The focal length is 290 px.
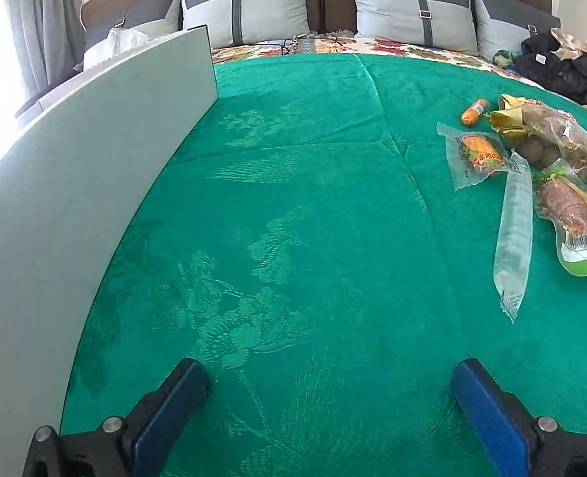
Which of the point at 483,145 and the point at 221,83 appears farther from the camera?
the point at 221,83

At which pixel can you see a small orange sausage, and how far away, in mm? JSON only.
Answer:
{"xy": [474, 111], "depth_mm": 245}

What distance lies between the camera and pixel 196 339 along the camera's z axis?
12.3 centimetres

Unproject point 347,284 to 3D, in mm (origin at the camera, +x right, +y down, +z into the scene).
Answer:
(25, 21, 134)

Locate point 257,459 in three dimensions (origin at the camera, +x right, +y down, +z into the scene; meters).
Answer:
(-0.016, 0.080, 0.085)

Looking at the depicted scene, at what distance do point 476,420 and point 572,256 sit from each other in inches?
4.60

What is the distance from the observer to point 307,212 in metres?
0.170

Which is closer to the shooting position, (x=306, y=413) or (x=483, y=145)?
(x=306, y=413)

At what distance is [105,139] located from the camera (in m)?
0.151

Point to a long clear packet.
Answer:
(514,231)

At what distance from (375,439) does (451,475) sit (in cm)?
3.5

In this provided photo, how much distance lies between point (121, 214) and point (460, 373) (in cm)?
21.1

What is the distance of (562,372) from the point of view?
0.084m

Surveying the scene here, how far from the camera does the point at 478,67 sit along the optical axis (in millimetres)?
762

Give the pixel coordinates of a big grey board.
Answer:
(62, 197)

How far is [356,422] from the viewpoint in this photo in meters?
0.091

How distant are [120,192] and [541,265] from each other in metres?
0.271

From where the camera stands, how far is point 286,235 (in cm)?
15.9

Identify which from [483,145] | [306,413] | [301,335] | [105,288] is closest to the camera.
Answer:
[306,413]

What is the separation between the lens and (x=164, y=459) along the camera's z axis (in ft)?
0.211
